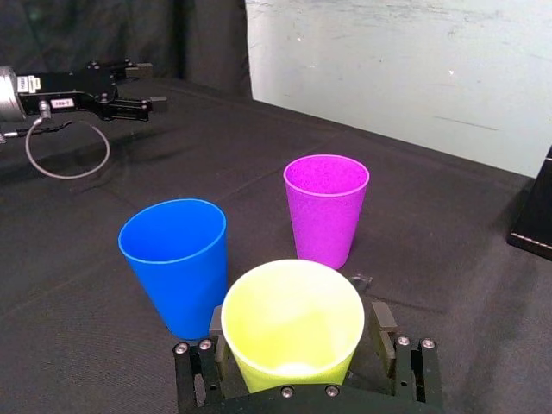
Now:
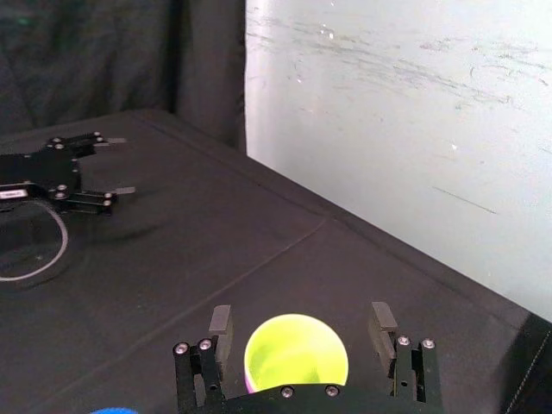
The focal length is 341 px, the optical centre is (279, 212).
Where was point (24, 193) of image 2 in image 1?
[72, 103]
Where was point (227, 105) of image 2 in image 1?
[232, 69]
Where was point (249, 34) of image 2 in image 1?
[249, 3]
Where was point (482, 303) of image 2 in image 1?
[486, 174]
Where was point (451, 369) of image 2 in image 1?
[462, 214]
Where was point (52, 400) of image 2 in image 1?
[117, 252]
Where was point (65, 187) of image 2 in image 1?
[107, 95]
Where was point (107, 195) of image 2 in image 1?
[143, 101]
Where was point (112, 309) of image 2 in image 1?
[156, 199]
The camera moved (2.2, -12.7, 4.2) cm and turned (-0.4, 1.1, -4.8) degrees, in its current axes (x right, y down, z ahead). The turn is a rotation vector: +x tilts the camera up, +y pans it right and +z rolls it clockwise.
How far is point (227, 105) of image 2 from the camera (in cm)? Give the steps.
Match in image 1: (232, 69)
Lens distortion: small
Without the rotation = (232, 69) rotated by (0.4, -1.1, 4.8) degrees = (237, 62)
Shift in y = 62 - 105 = -43 px
Pixels from centre = 62 - 212 = -150 px
Depth = (focal length × move down - pixels from centre × move ahead) / shift = (341 × (-12.7) - (-150) × 4.2) / (-43) = (-4330.7 - (-630)) / (-43) = -3700.7 / (-43) = 86.1 cm
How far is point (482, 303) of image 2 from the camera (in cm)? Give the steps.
Match in image 1: (486, 174)
Lens distortion: small
Without the rotation = (486, 174) rotated by (0.4, -1.1, 4.8) degrees = (480, 189)
Shift in y = 189 - 303 = -114 px
Pixels from centre = 189 - 212 = -23 px
Depth = (focal length × move down - pixels from centre × move ahead) / shift = (341 × (-12.7) - (-23) × 4.2) / (-114) = (-4330.7 - (-96.6)) / (-114) = -4234.1 / (-114) = 37.1 cm
